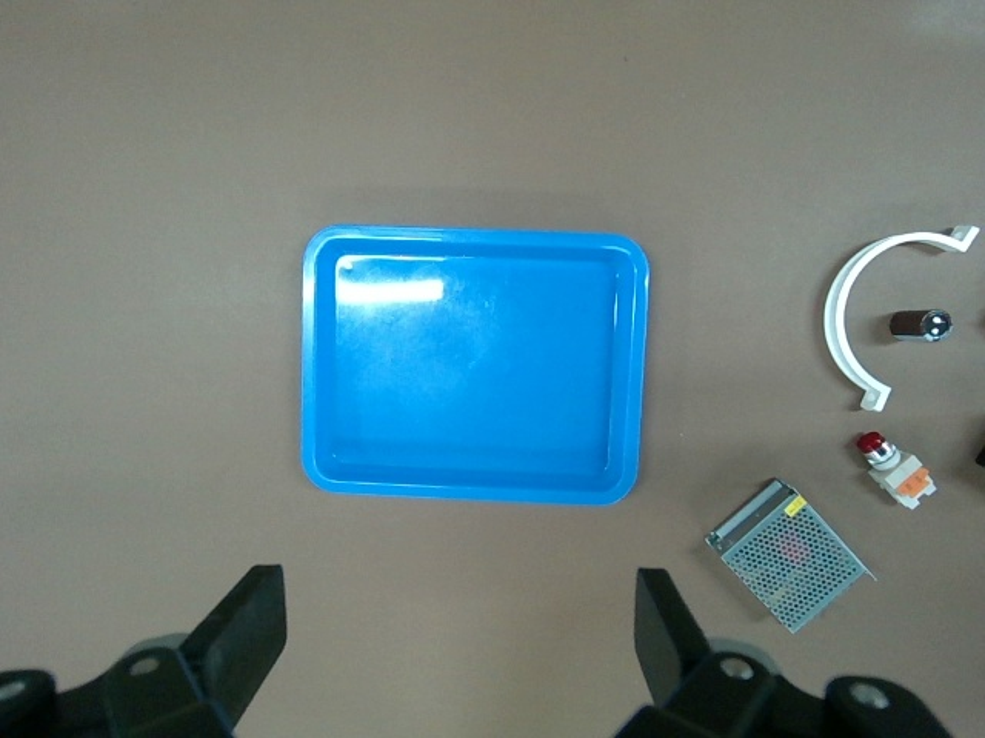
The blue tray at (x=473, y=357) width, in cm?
33.4
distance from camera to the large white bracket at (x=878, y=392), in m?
0.582
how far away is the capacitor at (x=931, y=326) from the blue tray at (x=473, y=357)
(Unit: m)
0.433
